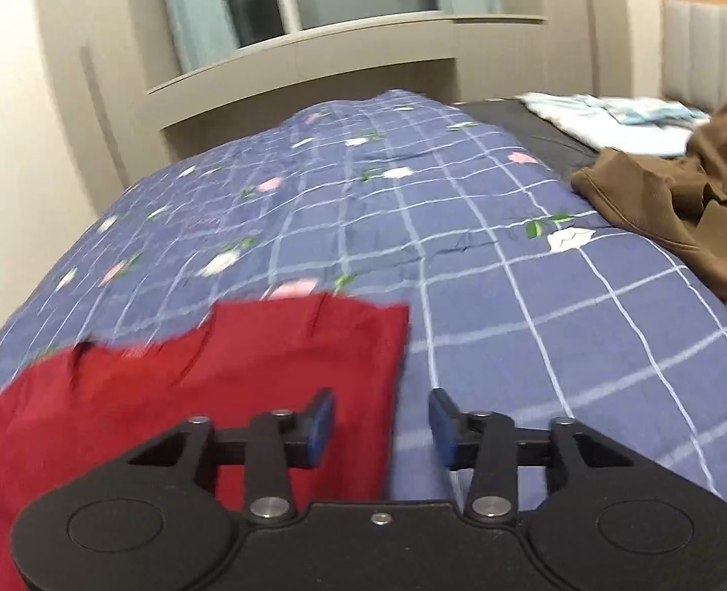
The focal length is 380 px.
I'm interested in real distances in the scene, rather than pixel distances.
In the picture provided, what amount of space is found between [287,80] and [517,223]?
4.745 feet

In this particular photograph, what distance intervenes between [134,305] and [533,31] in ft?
6.038

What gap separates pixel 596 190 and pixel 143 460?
41.3 cm

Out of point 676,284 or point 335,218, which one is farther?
point 335,218

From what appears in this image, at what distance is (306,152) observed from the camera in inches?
28.78

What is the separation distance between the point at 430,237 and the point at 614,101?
90.5 cm

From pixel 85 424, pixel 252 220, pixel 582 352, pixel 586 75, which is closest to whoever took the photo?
pixel 582 352

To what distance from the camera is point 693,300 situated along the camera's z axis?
0.639ft

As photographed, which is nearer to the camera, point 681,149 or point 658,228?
point 658,228

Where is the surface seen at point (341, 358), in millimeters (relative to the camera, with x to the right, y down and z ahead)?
(-13, 36, 212)

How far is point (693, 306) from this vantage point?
0.191 meters

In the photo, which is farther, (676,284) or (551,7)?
(551,7)

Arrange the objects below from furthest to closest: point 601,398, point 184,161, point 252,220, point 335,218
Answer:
point 184,161, point 252,220, point 335,218, point 601,398

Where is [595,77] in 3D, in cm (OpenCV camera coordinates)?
(114.4, -111.0, 139.5)

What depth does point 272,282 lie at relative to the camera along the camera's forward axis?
0.336 m

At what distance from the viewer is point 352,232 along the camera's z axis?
15.00 inches

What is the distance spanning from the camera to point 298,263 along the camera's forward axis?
0.352m

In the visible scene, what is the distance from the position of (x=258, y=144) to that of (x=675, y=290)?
98.4 centimetres

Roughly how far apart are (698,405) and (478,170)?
1.242 ft

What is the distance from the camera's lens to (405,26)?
50.95 inches

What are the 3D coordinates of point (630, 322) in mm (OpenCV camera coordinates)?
(176, 17, 204)

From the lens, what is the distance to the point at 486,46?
4.416ft

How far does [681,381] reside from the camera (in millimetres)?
160
